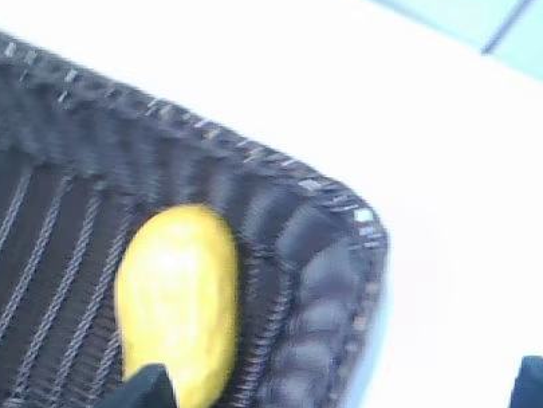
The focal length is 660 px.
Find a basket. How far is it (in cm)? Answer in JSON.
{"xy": [313, 330], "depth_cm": 36.5}
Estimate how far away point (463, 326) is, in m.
0.438
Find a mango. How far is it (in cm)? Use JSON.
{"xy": [178, 310], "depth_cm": 35.8}
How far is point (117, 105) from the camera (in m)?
0.345
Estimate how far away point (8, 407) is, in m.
0.374
